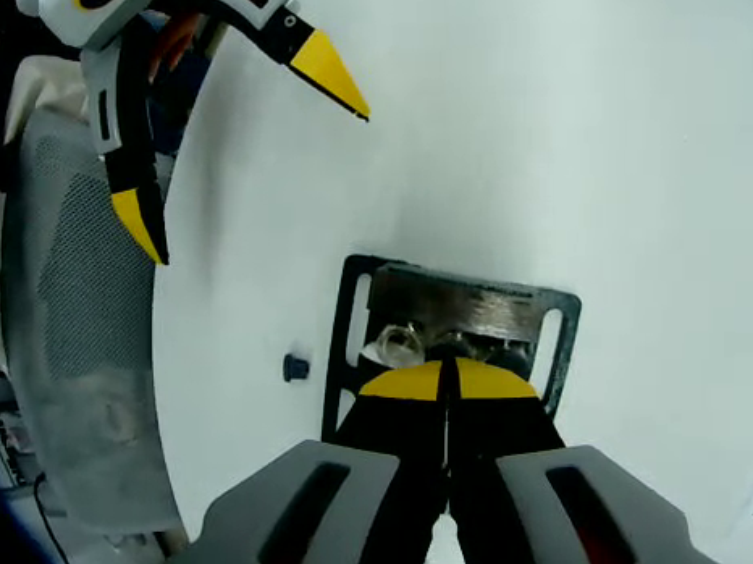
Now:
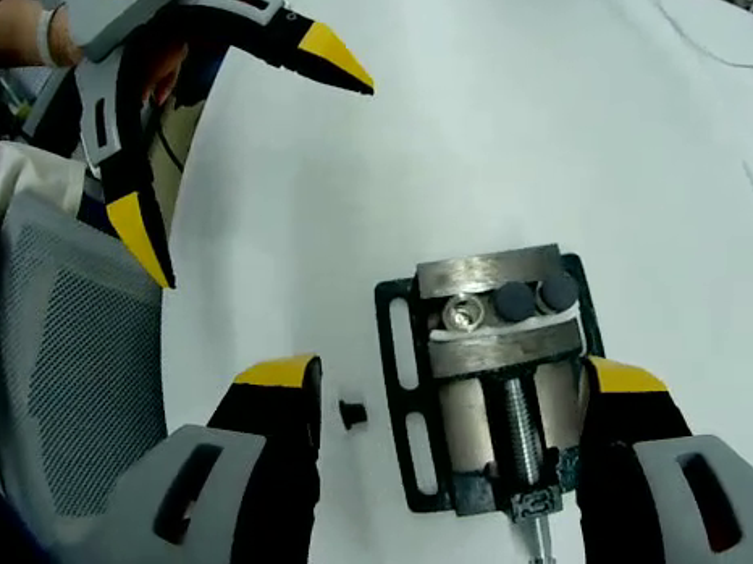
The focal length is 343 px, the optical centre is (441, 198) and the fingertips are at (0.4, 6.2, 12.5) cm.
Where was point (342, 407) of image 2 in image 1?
[287, 360]
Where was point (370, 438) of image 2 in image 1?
[306, 394]
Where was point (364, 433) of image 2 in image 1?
[301, 388]
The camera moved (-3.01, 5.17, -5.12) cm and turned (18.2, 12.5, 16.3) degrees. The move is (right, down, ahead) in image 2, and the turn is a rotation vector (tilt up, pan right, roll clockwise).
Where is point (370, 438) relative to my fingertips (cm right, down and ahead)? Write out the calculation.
Match in image 1: (306, 394)
Lens distortion: noticeable, but triangulation still works here
Without the rotation = (306, 394) rotated by (-18.2, -12.5, -16.3) degrees = (257, 685)
Disparity in y = 685 − 438 = 247 px
Pixels from centre = 685 − 198 = 487 px
Depth = (focal length × move down − pixels from centre × move ahead) ÷ disparity = (343 × 5.17 − 487 × (-5.12)) ÷ 247 = (1773.31 − (-2493.44)) ÷ 247 = 4266.75 ÷ 247 = 17.3 cm
Right of the camera ≈ -4.4 cm
Down from the camera ≈ 15.0 cm
From the fingertips = (right, down, depth) − fingertips = (-4.4, 15.0, 17.3) − (0.4, 6.2, 12.5) = (-4.8, 8.8, 4.8) cm
Is that point where the fingertips would close? no
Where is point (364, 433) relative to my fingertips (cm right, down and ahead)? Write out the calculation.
Match in image 1: (301, 388)
Lens distortion: noticeable, but triangulation still works here
Without the rotation = (301, 388) rotated by (-18.2, -12.5, -16.3) degrees = (248, 678)
Disparity in y = 678 − 433 = 245 px
Pixels from centre = 678 − 198 = 480 px
Depth = (focal length × move down − pixels from centre × move ahead) ÷ disparity = (343 × 5.17 − 480 × (-5.12)) ÷ 245 = (1773.31 − (-2457.6)) ÷ 245 = 4230.91 ÷ 245 = 17.3 cm
Right of the camera ≈ -4.8 cm
Down from the camera ≈ 14.6 cm
From the fingertips = (right, down, depth) − fingertips = (-4.8, 14.6, 17.3) − (0.4, 6.2, 12.5) = (-5.2, 8.4, 4.8) cm
Is that point where the fingertips would close? no
